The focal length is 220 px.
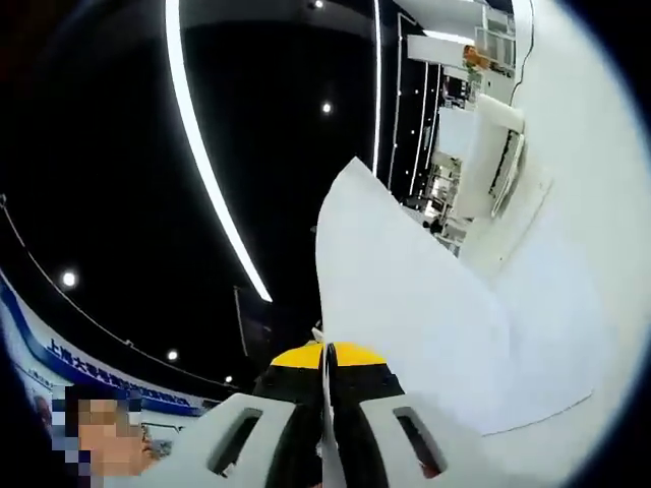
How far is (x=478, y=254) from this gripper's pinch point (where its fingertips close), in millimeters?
487

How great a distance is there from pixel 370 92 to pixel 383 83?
84.7 centimetres

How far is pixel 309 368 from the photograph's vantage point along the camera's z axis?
8.2cm

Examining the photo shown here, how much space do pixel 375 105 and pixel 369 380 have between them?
424.8 cm

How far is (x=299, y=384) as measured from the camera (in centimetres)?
7.0

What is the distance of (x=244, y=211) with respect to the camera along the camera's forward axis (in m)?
2.511

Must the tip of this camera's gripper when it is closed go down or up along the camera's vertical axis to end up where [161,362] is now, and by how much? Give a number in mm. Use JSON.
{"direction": "down", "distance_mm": 1475}

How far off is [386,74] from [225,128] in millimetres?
3765

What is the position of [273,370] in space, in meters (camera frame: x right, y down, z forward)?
(-0.023, 0.053, 0.079)

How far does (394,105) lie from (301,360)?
5.516 meters

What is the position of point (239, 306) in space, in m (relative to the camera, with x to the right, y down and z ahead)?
(-0.442, 0.304, 1.005)

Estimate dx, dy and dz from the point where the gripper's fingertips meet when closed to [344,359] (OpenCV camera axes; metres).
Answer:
(-0.003, -0.004, -0.040)

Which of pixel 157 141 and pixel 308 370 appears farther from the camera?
pixel 157 141

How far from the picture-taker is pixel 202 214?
203.4 centimetres

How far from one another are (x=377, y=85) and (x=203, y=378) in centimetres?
596.1

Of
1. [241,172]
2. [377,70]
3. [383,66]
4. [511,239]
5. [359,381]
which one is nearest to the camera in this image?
[359,381]

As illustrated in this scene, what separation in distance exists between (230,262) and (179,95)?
206.4 cm

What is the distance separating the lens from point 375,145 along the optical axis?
3821mm

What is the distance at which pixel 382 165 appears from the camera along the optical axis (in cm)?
484.5

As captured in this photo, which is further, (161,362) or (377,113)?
(377,113)

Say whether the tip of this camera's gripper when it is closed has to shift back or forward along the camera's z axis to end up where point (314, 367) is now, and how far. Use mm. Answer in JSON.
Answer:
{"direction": "back", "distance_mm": 44}

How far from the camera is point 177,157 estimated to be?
1.567 meters

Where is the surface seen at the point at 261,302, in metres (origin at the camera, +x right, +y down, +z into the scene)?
(-0.292, 0.252, 0.923)

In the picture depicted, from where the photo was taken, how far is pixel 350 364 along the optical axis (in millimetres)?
83

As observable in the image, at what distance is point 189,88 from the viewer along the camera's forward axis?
3.275 feet

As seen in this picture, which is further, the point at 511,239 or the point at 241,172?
the point at 241,172

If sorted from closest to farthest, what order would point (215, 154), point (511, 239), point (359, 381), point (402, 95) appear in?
1. point (359, 381)
2. point (511, 239)
3. point (215, 154)
4. point (402, 95)
